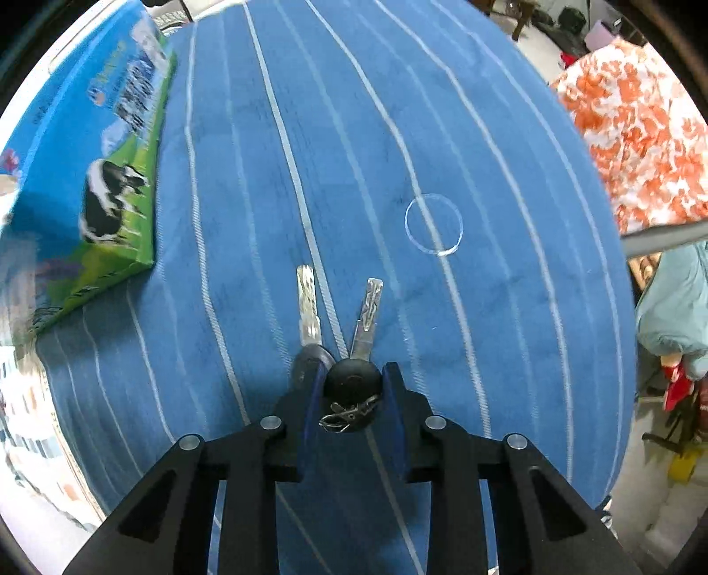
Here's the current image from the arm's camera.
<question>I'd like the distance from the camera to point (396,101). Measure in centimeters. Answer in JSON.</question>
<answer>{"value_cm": 15.2}</answer>
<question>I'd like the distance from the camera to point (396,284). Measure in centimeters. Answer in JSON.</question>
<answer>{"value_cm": 14.4}</answer>
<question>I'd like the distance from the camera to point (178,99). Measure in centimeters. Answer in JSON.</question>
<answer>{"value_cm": 15.7}</answer>
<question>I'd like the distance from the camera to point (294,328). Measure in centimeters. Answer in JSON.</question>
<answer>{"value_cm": 14.5}</answer>
